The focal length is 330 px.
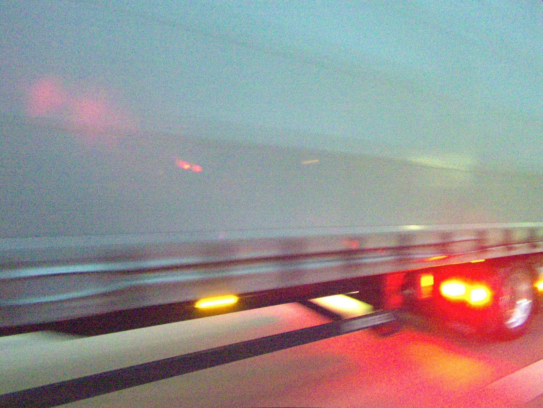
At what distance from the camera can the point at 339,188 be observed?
2.43 meters

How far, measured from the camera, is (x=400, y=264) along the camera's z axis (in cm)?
278

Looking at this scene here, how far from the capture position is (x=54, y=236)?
1569 millimetres

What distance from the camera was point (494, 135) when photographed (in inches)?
133

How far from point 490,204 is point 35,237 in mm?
3711

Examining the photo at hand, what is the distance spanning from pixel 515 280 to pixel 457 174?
190 centimetres

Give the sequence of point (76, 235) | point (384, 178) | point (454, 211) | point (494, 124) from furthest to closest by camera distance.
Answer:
point (494, 124), point (454, 211), point (384, 178), point (76, 235)

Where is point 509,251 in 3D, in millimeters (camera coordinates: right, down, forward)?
(2644, 509, 3582)

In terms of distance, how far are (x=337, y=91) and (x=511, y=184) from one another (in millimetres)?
2545

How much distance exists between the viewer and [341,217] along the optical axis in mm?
2438

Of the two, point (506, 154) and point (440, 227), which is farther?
point (506, 154)

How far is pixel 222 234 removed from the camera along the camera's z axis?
1.97 metres

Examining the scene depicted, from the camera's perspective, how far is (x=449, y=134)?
3.02 meters

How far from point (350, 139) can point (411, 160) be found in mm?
686

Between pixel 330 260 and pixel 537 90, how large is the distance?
357 cm

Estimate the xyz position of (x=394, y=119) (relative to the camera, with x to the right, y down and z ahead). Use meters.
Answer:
(1.02, -0.67, 2.71)

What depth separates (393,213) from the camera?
273cm

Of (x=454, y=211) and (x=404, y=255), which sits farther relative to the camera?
(x=454, y=211)

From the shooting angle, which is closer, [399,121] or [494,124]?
[399,121]

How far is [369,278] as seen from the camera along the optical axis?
298 cm

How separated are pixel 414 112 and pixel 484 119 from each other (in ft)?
3.13

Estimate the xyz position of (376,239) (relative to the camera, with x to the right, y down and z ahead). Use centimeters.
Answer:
(82, 27, 258)

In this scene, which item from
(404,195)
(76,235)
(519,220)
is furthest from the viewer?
(519,220)
